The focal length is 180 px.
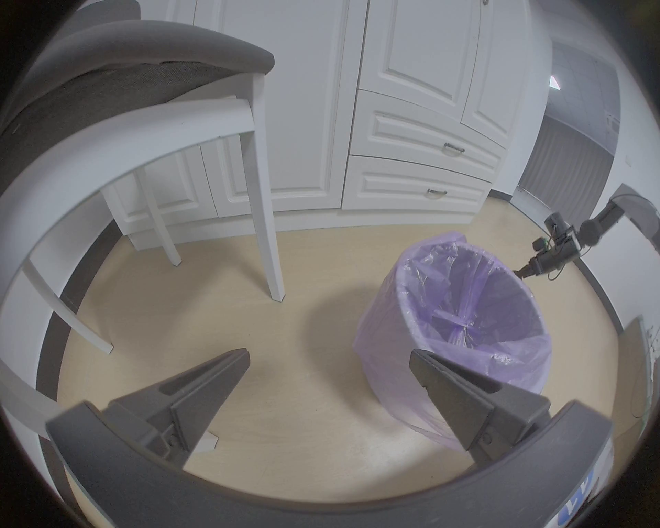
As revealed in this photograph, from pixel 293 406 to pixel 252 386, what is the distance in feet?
0.271

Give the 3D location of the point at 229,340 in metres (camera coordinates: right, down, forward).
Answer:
(-0.213, 0.160, 0.330)

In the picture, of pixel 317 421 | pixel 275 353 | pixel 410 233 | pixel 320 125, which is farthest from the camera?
pixel 410 233

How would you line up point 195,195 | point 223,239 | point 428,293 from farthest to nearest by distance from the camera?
point 223,239 → point 195,195 → point 428,293

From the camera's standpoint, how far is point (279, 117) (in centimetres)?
35.2

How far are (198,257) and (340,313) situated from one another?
46.9 centimetres

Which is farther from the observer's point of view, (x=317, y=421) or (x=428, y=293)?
(x=317, y=421)

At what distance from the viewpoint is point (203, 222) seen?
50.0cm

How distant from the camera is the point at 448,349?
0.121 meters

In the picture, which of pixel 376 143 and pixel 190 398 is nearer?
pixel 190 398

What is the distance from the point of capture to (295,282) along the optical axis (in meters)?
0.462

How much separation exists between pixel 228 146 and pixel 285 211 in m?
0.256

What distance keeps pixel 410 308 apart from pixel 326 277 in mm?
342

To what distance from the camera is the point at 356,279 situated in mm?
488

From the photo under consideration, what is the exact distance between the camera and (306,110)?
0.353m

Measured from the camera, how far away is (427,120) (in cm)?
41.5

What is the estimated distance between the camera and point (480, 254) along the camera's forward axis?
22.8 centimetres

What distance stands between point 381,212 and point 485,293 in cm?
49.2

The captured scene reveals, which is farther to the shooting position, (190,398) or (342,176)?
(342,176)

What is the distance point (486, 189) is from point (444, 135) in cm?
44.8

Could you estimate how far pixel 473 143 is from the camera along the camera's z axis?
485mm

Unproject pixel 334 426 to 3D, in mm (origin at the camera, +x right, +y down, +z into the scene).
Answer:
(9, 276, 238)

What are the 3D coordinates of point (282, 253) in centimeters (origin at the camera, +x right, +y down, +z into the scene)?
(-14.6, -3.5, 54.1)
